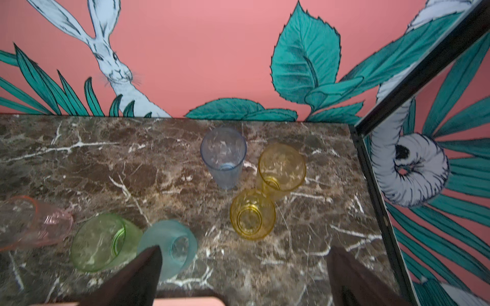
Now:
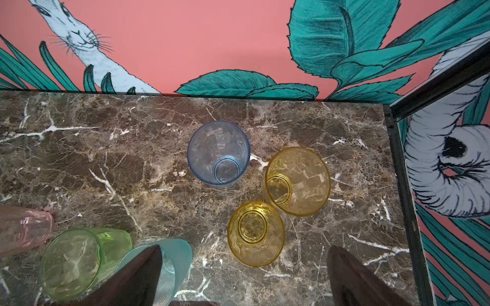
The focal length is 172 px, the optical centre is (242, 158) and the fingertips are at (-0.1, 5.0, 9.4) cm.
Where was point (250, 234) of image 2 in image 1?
[247, 228]
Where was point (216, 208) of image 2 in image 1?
[218, 207]
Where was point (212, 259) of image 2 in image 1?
[215, 250]
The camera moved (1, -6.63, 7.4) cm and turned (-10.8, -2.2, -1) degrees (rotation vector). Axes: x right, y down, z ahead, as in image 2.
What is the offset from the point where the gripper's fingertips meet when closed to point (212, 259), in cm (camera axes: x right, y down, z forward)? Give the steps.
Match in image 1: (215, 250)
Lens distortion: small
With the camera's turn undone = (215, 250) rotated by (10.8, 2.2, 1) degrees = (222, 211)
Parallax in y = 211 - 259 = -48 px
Pixels from centre = 211 - 158 = 53 px
Depth = (focal length × move down - pixels from centre × move ahead) / parallax = (172 × (-6.63) - 53 × 7.4) / (-48) = (-1140.36 - 392.2) / (-48) = -1532.56 / (-48) = 31.9 cm
Right of the camera ≈ -5.6 cm
Down from the camera ≈ 17.6 cm
From the fingertips = (right, down, depth) - fingertips = (-5.6, 17.6, 31.9) - (-0.1, 5.0, 9.4) = (-5.5, 12.6, 22.5) cm
Between the fingers? no
